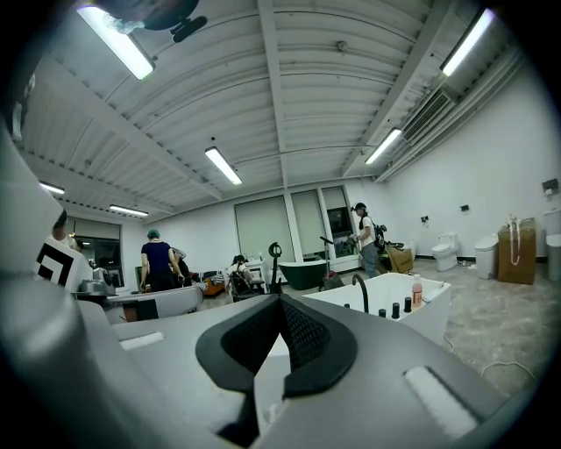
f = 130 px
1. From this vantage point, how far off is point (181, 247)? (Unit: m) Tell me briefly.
The depth at point (181, 247) is 3.65 m.
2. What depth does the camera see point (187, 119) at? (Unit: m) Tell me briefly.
The depth of point (187, 119) is 1.22 m.
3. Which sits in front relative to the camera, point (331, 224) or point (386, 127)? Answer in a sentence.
Of point (331, 224) and point (386, 127), the camera is closer to point (386, 127).
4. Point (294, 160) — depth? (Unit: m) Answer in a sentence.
From the viewpoint of this photo, point (294, 160) is 2.69 m away.
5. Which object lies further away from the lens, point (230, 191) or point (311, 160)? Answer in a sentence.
Comparing point (311, 160) and point (230, 191), the more distant object is point (230, 191).
